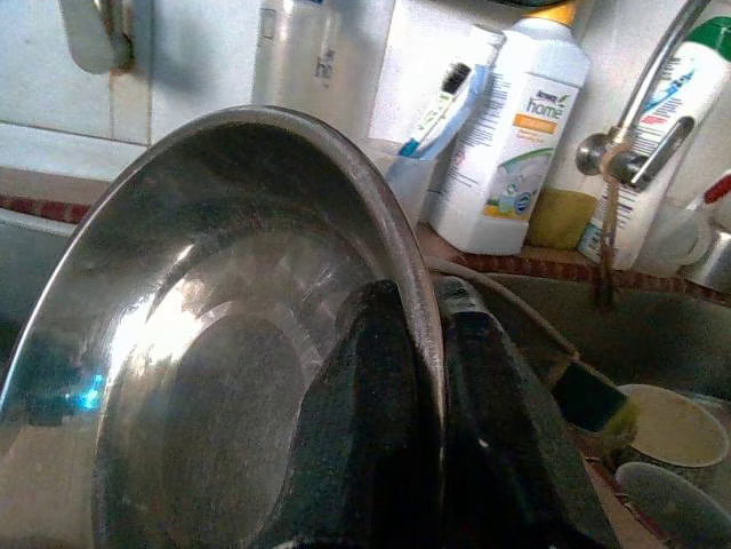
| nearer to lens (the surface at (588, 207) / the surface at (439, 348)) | surface at (439, 348) |
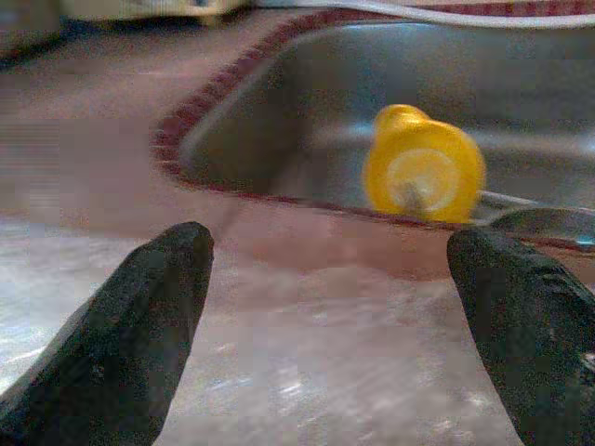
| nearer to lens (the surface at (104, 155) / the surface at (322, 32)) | surface at (104, 155) |
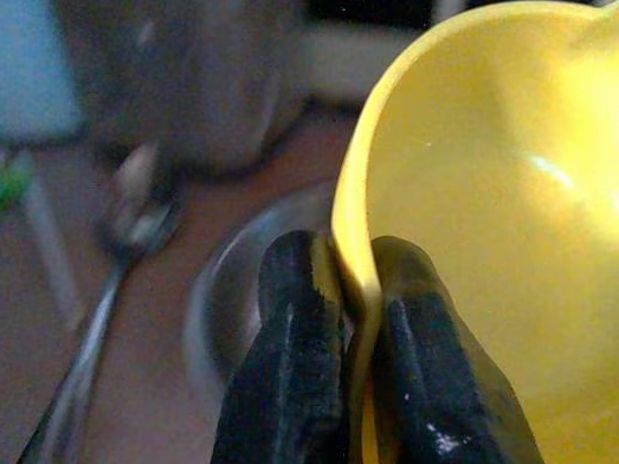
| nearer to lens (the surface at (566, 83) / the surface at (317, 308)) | surface at (317, 308) |
